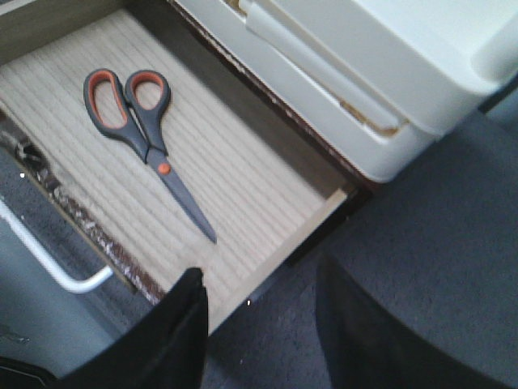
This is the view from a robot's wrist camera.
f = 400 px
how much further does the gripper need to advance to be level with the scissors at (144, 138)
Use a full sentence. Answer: Along the tool axis, the scissors at (144, 138) sits beyond the tool tip by 25.0 centimetres.
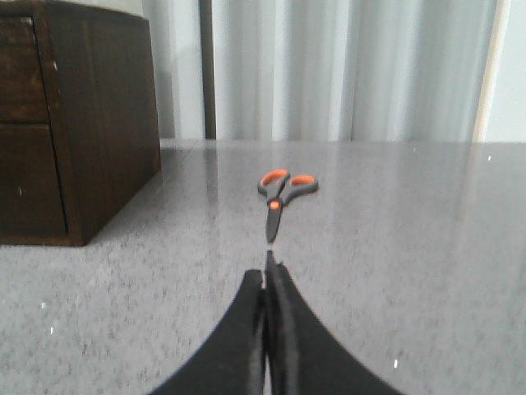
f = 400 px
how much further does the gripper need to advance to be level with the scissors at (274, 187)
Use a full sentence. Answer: Along the tool axis, the scissors at (274, 187) sits beyond the tool tip by 38.6 centimetres.
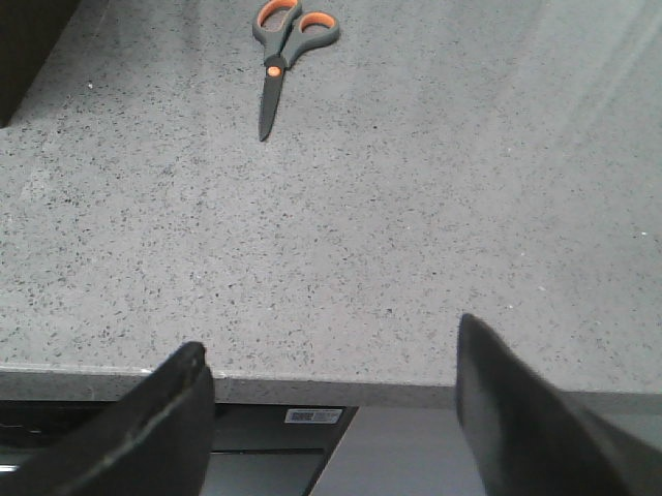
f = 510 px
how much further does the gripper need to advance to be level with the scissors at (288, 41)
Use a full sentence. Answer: Along the tool axis, the scissors at (288, 41) sits beyond the tool tip by 39.4 centimetres.
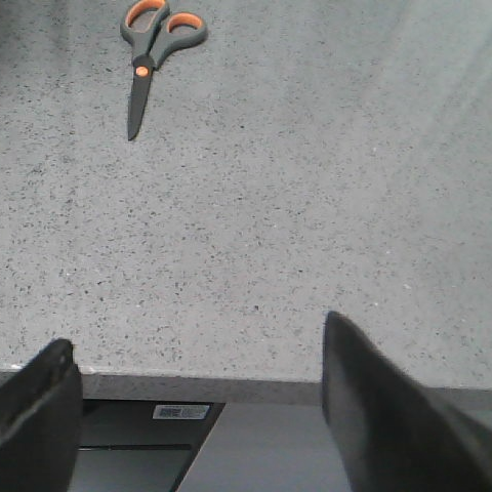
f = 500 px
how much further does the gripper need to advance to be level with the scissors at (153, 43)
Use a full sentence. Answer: Along the tool axis, the scissors at (153, 43) sits beyond the tool tip by 39.7 centimetres.
